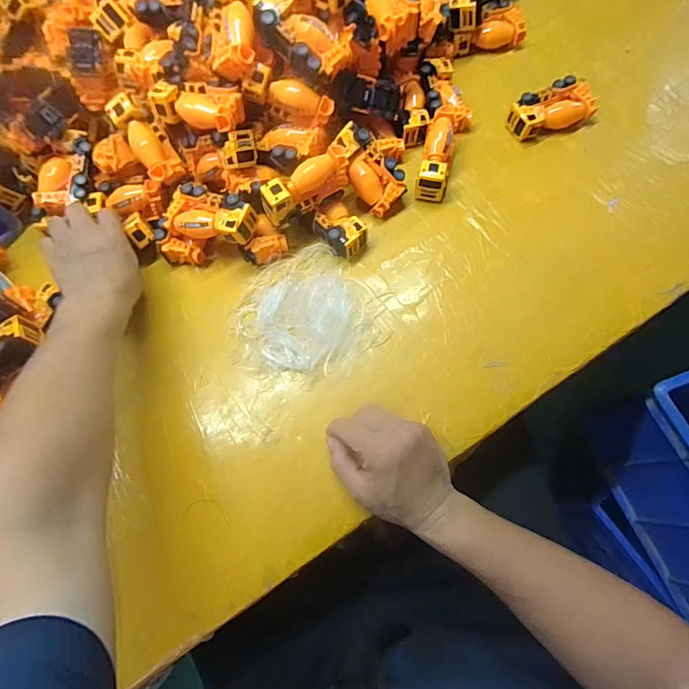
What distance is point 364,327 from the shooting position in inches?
19.27

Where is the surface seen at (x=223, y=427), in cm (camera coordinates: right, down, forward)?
(-13.3, 9.1, 46.7)

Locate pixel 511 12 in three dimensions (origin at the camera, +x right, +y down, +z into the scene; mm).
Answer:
(241, -479, 617)

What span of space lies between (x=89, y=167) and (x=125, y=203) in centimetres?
7.8

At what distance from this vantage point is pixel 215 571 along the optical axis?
0.42 meters

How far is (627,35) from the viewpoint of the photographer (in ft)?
2.03

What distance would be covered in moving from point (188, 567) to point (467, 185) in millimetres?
541

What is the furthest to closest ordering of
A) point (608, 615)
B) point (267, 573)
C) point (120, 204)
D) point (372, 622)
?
point (120, 204) > point (372, 622) > point (267, 573) > point (608, 615)

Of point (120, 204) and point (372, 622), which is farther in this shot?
point (120, 204)

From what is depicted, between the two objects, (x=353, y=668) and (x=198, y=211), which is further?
(x=198, y=211)

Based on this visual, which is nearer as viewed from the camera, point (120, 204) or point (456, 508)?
point (456, 508)

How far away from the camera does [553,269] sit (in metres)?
0.50

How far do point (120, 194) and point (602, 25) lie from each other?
0.74m

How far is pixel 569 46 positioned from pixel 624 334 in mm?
455

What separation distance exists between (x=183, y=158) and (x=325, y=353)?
311mm

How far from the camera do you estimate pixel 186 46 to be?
46.4 cm

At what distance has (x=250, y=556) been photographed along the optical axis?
42.4 cm

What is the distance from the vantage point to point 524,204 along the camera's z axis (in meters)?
0.53

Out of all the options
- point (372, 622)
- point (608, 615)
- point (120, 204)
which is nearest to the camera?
point (608, 615)

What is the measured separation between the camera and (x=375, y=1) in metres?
0.49

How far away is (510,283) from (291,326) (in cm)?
26.0

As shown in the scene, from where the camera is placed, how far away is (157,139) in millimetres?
513

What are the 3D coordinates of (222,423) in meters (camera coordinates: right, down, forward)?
(-0.134, 0.087, 0.469)
